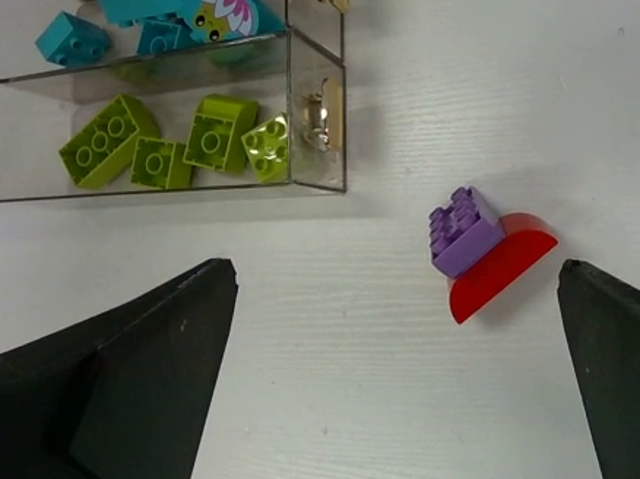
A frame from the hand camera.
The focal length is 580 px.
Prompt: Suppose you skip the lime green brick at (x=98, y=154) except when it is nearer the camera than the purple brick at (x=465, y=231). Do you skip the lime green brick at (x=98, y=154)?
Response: yes

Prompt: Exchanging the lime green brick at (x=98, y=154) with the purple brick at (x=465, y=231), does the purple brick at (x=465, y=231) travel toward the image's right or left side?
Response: left

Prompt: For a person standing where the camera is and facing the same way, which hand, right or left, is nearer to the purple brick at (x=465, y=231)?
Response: right

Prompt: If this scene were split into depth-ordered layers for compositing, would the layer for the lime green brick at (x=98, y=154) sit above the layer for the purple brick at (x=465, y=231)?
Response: no

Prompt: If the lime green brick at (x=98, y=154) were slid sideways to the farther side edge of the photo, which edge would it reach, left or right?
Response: right

